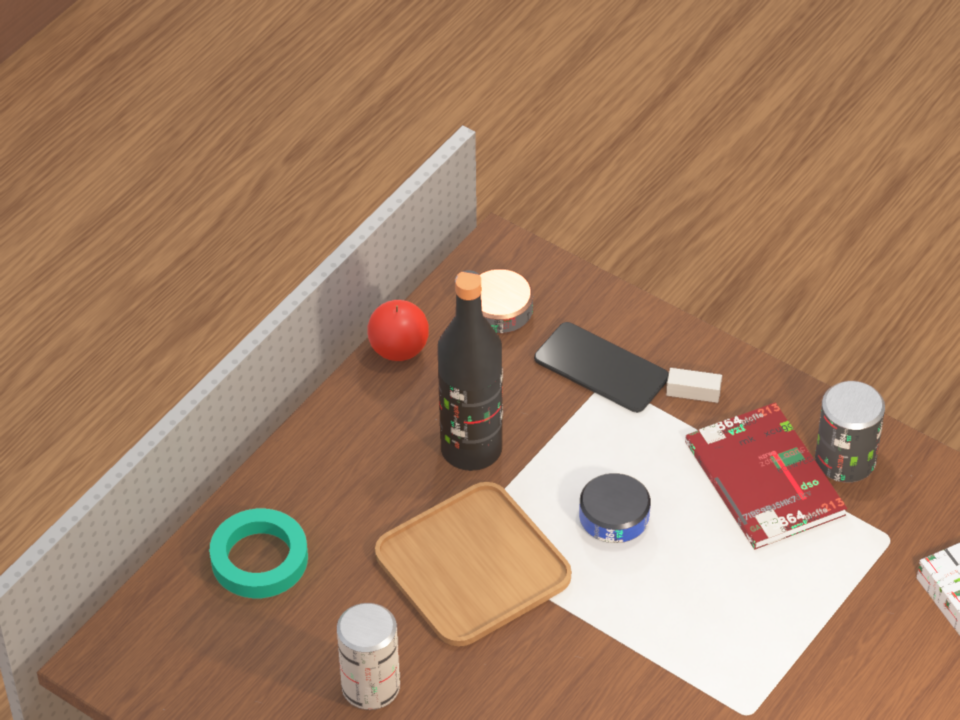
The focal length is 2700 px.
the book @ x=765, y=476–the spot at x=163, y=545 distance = 72 cm.
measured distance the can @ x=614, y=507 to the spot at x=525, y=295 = 36 cm.
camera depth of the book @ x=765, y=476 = 325 cm.
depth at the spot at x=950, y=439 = 413 cm.
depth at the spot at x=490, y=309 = 340 cm.
